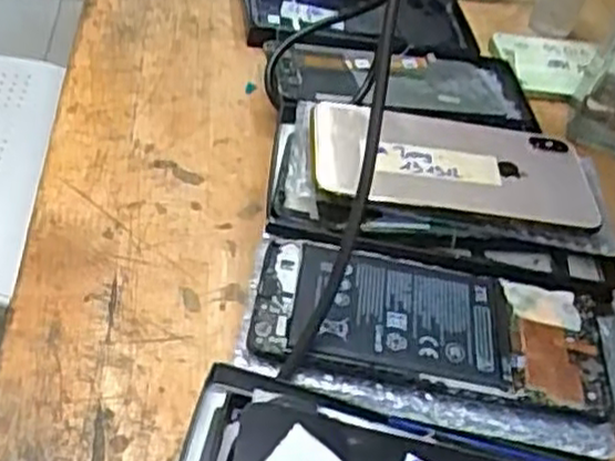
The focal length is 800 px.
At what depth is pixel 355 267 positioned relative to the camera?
38.6cm

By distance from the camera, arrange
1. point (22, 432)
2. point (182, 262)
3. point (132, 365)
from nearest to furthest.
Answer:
point (22, 432) < point (132, 365) < point (182, 262)

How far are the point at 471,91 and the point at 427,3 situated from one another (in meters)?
0.11

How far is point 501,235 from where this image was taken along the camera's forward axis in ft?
1.36

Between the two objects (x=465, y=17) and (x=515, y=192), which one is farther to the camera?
(x=465, y=17)

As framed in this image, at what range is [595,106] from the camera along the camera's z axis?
527mm

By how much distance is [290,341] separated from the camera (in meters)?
0.35

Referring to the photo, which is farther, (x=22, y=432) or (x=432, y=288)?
(x=432, y=288)

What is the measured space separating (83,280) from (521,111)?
1.024 ft

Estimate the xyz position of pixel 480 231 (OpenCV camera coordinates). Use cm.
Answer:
(8.9, 0.0, 41.4)

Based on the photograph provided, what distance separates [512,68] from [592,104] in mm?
66

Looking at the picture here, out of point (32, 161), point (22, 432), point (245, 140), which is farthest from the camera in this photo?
point (32, 161)

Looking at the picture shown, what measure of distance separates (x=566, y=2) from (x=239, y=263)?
0.36 metres

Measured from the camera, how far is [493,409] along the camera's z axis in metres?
0.35

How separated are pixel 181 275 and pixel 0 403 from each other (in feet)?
0.36

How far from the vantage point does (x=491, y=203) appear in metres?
0.41

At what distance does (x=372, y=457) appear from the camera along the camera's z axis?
0.965 feet

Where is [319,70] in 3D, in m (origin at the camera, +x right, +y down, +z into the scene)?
(0.008, -0.105, 0.525)

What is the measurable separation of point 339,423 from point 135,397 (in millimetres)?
101

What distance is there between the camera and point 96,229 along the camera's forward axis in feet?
1.35

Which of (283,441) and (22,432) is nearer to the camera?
(283,441)

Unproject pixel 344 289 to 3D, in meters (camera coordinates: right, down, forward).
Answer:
(0.017, 0.028, 0.374)

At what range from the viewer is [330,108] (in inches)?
16.65
